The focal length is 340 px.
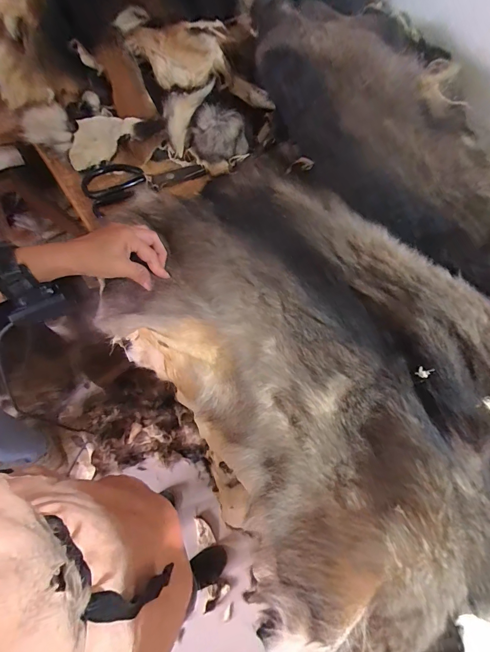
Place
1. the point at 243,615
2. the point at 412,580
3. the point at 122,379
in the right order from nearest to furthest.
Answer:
1. the point at 412,580
2. the point at 243,615
3. the point at 122,379

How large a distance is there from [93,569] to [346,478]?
28.7cm

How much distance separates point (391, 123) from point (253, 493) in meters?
0.53

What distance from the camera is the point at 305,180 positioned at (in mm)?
563

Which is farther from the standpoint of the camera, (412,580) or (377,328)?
(377,328)

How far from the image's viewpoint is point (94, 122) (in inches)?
20.45

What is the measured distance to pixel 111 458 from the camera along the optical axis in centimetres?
114.8

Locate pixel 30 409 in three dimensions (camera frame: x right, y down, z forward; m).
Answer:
(-0.756, 0.296, 1.205)

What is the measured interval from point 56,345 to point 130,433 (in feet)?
1.50

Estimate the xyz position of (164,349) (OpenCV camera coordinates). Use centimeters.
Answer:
(-9.4, 2.7, 40.1)

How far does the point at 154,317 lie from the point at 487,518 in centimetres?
38.4

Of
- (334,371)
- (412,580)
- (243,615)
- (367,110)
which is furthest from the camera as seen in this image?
(243,615)

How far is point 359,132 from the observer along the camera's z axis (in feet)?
1.66

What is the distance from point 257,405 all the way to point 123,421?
3.201 ft

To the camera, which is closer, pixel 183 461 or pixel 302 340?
pixel 302 340

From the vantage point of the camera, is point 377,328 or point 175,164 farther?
point 175,164

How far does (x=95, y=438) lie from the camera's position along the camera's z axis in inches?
45.20

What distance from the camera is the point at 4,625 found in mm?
214

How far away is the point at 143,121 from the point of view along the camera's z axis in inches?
21.32

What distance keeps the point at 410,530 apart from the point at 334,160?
19.68 inches

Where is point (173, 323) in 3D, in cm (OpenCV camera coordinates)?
(-8.4, -0.3, 39.7)

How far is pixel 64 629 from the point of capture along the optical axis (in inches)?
9.96

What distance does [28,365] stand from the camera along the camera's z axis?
1.24 metres
